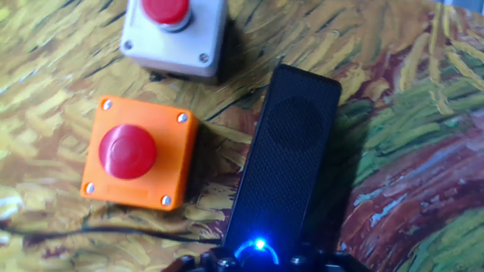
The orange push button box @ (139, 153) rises 0.086m from the table.
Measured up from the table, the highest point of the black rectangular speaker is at 0.057m.
